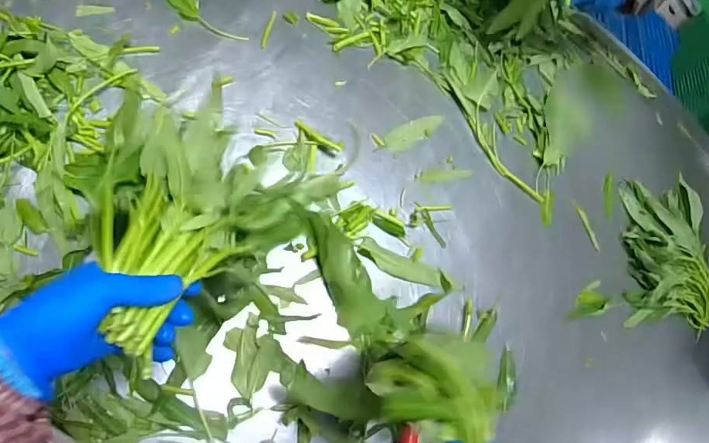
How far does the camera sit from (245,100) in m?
0.599

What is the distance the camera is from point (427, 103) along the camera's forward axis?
2.331 feet

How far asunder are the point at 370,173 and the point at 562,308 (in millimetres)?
386

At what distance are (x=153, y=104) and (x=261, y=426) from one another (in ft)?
1.368

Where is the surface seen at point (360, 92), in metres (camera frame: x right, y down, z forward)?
(0.013, -0.184, 0.667)

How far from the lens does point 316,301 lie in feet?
1.823

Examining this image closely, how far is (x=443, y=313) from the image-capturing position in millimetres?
617

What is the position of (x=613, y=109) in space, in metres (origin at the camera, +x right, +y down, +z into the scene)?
(0.572, -0.216, 0.890)

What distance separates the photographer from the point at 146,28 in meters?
0.595

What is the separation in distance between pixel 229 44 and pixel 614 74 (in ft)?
2.777

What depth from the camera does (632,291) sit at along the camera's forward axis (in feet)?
2.569

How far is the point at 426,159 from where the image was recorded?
67.7 centimetres

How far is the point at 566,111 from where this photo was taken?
2.664ft

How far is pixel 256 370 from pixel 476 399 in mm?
257

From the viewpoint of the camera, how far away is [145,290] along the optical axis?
276mm

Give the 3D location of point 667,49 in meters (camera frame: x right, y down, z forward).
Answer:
(2.326, -1.094, 2.671)
